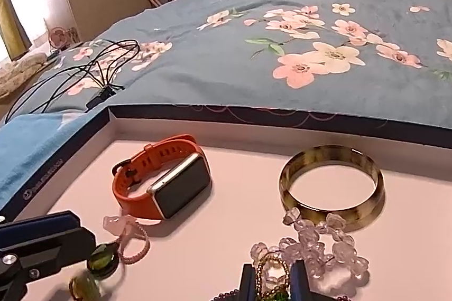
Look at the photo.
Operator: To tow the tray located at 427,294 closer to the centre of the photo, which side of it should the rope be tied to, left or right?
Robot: Left.
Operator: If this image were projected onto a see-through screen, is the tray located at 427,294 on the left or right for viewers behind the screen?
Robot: Left.
